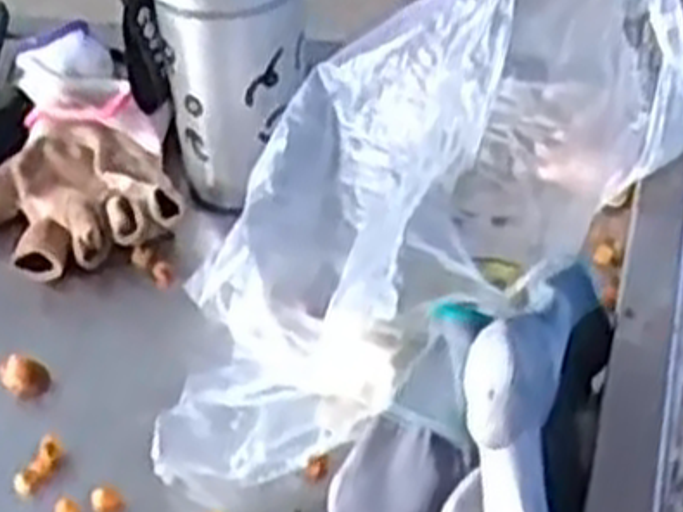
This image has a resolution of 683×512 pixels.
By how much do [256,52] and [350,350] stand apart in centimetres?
15.8

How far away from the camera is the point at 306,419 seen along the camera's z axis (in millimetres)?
606

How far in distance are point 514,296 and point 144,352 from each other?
6.94 inches

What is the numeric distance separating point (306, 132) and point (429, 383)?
0.14 metres

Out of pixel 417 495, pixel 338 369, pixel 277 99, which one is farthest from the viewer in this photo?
pixel 277 99

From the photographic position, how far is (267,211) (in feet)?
2.13

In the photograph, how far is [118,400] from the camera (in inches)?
24.79

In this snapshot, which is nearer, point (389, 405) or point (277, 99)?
point (389, 405)

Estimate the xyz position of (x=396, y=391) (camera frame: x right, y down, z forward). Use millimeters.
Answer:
(24, 60, 606)

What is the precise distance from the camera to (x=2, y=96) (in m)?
0.81

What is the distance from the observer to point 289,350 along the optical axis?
637 millimetres

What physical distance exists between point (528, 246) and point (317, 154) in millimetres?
121

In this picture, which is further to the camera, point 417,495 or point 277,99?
point 277,99

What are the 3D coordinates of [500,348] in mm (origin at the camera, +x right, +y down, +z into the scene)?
(57, 33, 495)

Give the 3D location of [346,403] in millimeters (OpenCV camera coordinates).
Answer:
(2, 65, 609)

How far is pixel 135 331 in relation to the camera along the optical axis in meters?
0.66

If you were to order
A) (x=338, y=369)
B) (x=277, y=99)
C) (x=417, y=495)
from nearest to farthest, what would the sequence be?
(x=417, y=495) → (x=338, y=369) → (x=277, y=99)

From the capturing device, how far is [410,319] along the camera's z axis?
0.59 metres

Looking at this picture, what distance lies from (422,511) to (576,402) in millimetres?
92

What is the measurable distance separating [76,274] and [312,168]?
135mm

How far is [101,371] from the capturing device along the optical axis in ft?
2.12

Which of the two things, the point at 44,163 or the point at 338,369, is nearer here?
the point at 338,369

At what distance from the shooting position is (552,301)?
0.57 meters
